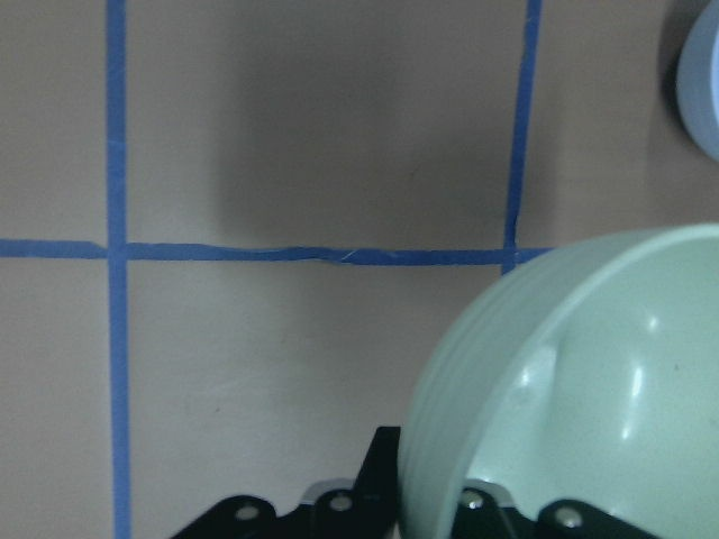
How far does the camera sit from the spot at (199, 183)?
30.0 cm.

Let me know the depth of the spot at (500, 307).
12.3 cm.

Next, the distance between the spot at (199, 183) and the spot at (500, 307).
22.6 cm.

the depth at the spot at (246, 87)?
29.7 cm.

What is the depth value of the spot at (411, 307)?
34.1 cm.

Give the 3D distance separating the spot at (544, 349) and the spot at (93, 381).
26.3 cm.

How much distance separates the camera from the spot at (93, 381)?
30.7 cm.

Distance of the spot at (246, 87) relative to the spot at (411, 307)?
16.8 cm.

